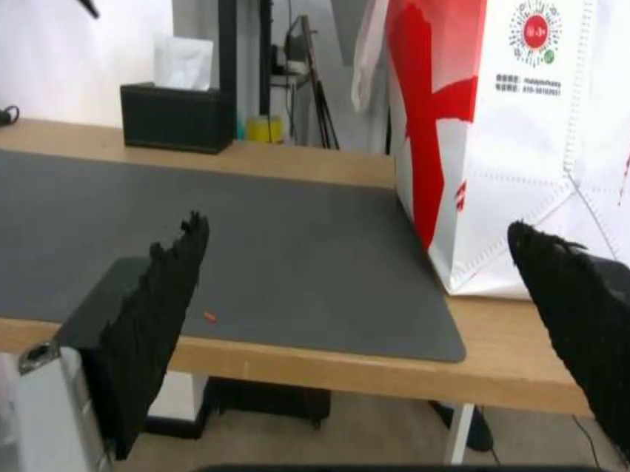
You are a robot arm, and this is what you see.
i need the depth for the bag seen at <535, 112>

310mm

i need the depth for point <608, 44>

293mm

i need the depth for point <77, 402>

71mm

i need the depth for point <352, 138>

3031mm

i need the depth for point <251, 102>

1329mm

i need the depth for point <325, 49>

2856mm

